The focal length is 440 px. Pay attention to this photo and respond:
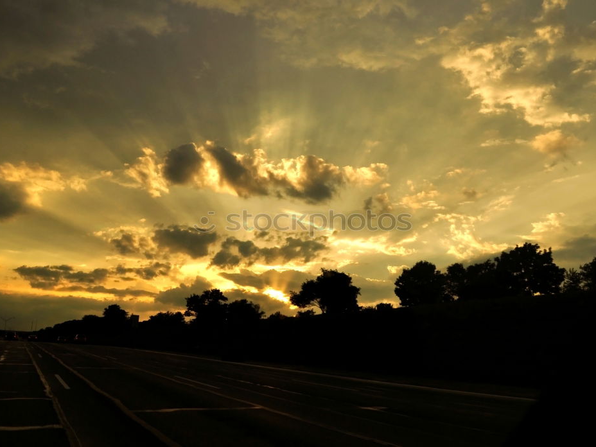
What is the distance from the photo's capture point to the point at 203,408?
41.5 feet

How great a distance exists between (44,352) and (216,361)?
68.7 feet

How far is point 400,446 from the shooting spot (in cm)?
865

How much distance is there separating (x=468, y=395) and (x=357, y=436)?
38.4 ft

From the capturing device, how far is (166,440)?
8524mm

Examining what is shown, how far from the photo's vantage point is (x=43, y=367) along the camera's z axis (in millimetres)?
26354

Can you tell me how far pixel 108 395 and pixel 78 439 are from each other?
6428mm

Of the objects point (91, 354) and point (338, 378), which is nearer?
point (338, 378)

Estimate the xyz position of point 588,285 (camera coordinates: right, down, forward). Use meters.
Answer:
(44.17, 9.44, 67.17)

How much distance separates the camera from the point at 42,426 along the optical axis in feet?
31.9

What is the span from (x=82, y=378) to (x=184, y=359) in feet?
72.3

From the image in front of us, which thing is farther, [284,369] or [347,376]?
[284,369]

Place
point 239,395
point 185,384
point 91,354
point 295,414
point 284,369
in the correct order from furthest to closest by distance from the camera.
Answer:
point 91,354, point 284,369, point 185,384, point 239,395, point 295,414

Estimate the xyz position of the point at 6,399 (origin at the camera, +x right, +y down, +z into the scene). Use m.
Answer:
(-8.69, 5.24, 13.34)

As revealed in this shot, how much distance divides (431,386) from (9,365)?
965 inches

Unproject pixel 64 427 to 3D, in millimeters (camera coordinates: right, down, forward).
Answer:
(-5081, 4443, 9738)

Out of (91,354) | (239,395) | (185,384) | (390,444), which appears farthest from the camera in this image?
(91,354)

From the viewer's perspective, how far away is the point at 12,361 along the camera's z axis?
98.0 ft

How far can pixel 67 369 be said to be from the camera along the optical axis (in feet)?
81.3

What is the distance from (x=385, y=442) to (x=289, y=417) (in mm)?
3450

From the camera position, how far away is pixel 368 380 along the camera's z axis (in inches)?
1013

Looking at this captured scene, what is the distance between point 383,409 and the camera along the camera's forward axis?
13784 mm

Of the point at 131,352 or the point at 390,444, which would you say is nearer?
the point at 390,444
